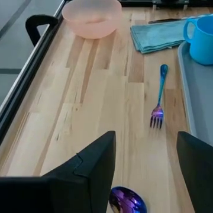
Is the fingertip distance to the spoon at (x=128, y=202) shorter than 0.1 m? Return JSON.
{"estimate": false}
